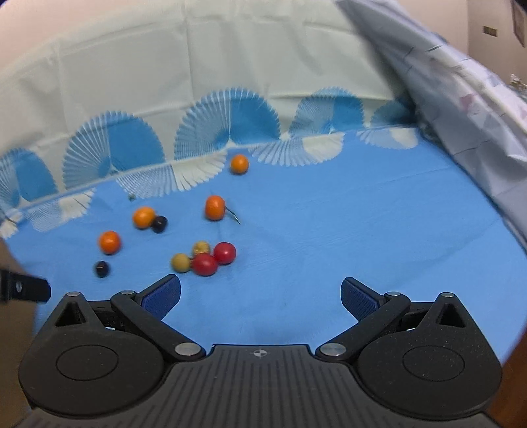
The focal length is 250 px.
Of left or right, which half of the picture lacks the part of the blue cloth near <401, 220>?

left

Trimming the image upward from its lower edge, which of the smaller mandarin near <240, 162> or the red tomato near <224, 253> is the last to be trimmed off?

the smaller mandarin

